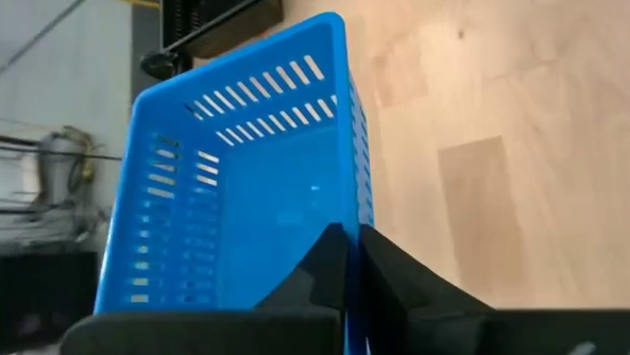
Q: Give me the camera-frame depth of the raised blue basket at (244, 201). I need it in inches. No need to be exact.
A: 8
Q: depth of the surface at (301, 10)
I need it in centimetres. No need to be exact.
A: 38
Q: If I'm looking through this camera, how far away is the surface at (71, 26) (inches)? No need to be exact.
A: 104
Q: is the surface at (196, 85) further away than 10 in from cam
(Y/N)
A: N
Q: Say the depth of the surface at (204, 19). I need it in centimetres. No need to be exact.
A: 45
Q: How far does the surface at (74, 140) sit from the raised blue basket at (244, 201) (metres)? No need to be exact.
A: 2.69
